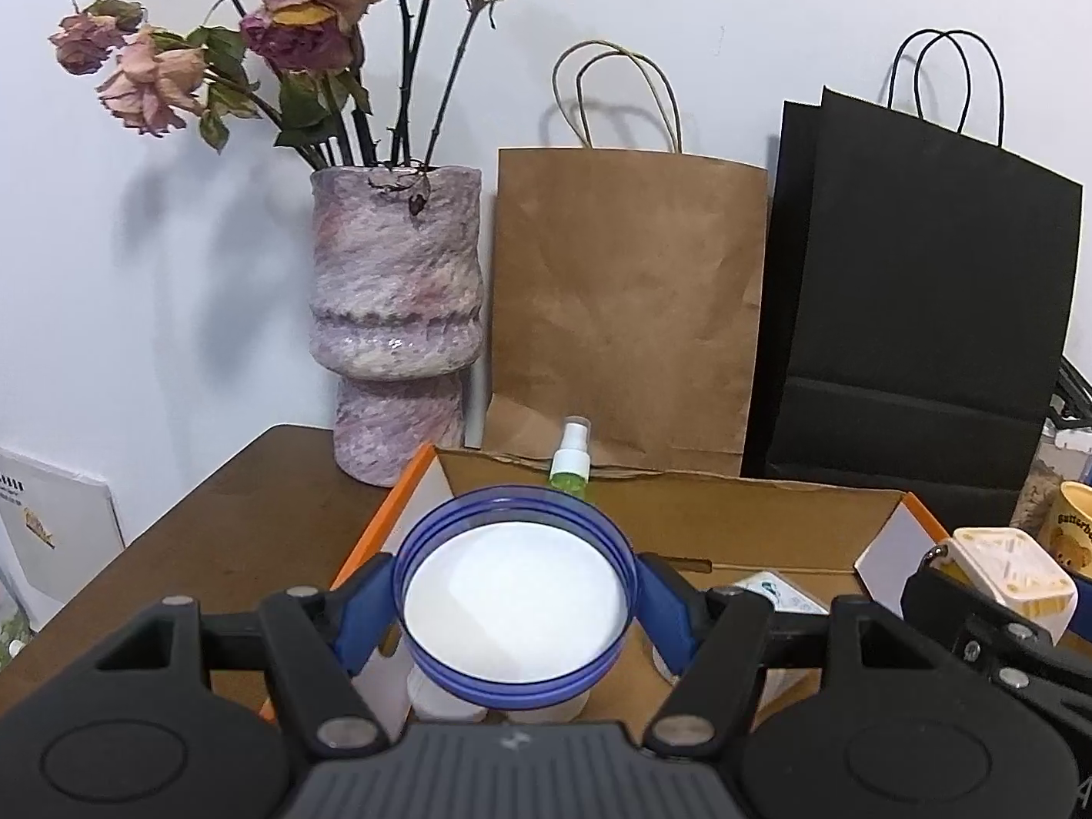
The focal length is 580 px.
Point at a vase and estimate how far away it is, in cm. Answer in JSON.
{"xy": [396, 301], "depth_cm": 36.8}
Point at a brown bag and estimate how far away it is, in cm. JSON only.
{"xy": [627, 259], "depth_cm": 39.6}
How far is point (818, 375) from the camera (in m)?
0.352
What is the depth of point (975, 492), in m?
0.352
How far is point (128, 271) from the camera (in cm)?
53.8
